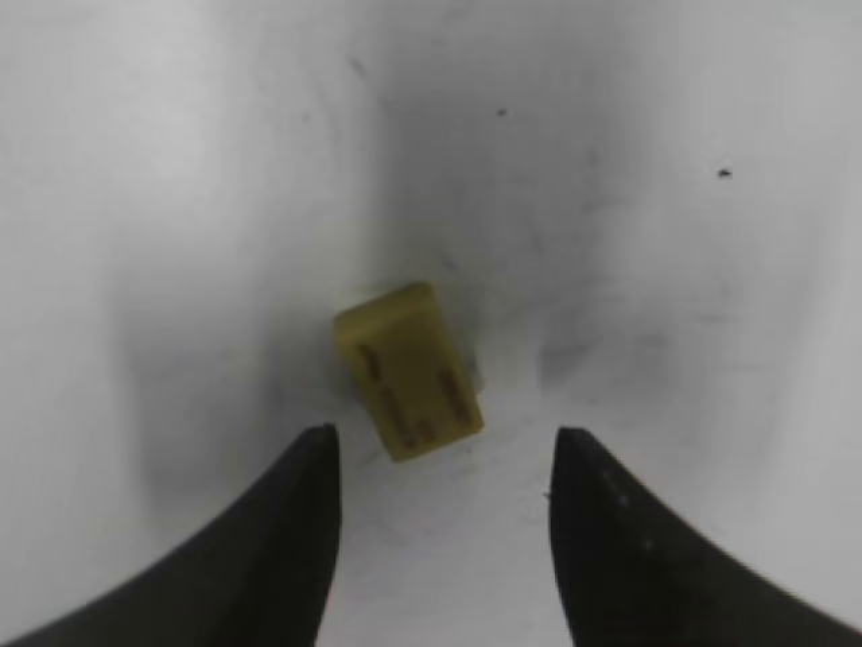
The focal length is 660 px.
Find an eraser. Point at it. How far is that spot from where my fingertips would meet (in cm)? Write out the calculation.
Where the fingertips would meet: pixel (446, 493), depth: about 12.0 cm
Eraser: pixel (408, 370), depth: about 13.8 cm
Forward = object depth - fingertip depth = 13.8 - 12.0 = 1.8 cm
Right of the fingertips: about -0.8 cm
Down from the fingertips: about -2.0 cm
Straight-line distance = sqrt(forward^2 + right^2 + down^2) = sqrt(1.8^2 + (-0.8)^2 + (-2.0)^2) = 2.8 cm
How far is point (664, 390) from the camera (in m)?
0.160
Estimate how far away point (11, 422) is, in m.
0.143
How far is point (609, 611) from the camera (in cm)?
8.8
